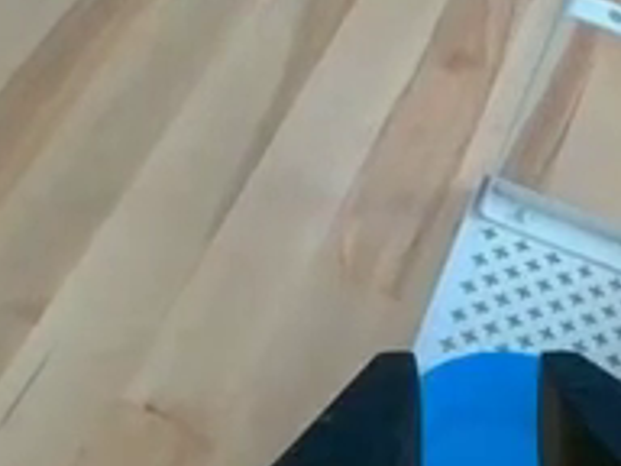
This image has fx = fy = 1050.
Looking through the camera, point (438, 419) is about forty-one centimetres away.
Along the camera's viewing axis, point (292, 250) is forty-eight centimetres out.
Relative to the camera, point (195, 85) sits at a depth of fifty-two centimetres.
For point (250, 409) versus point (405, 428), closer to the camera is point (405, 428).
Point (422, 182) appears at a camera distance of fifty-one centimetres.
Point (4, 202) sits forty-seven centimetres from the camera.
